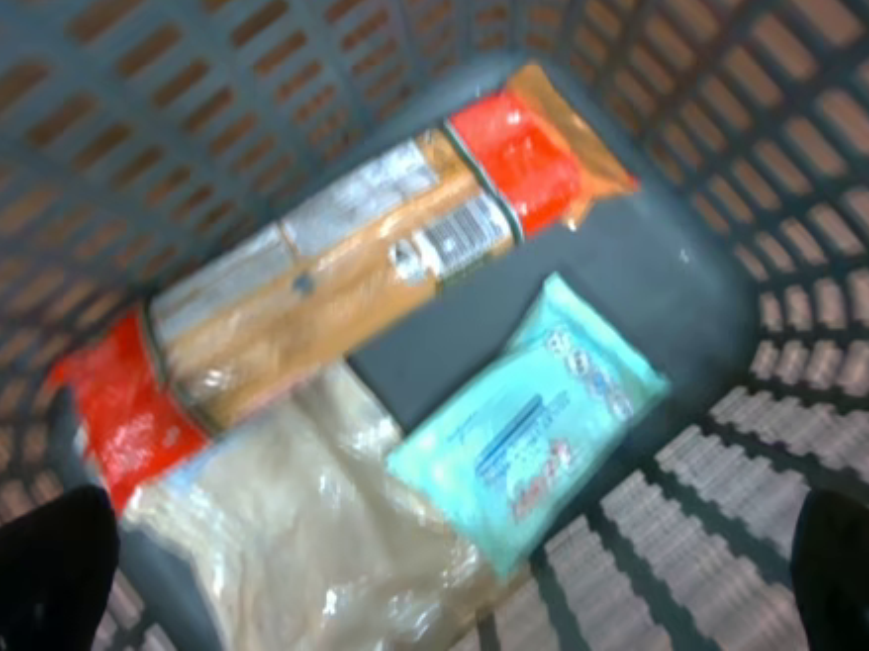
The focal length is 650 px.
The teal packet — how wide is it in reality? 78 mm
In the real world, how long is the teal packet? 134 mm
depth from camera for the teal packet 334 mm
